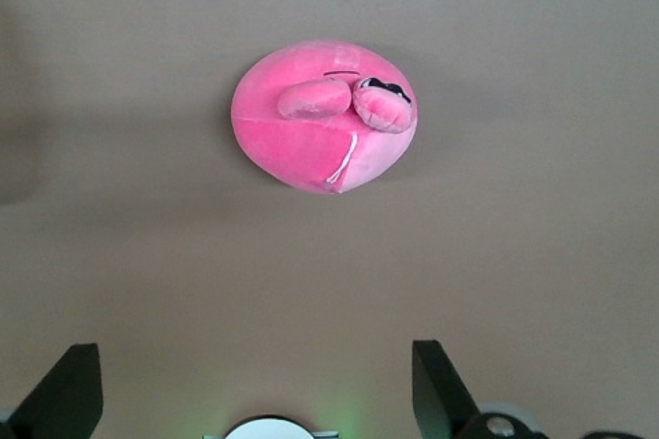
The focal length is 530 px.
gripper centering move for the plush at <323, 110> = right: 0.039 metres; up: 0.068 metres
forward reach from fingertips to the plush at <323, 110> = 0.273 metres
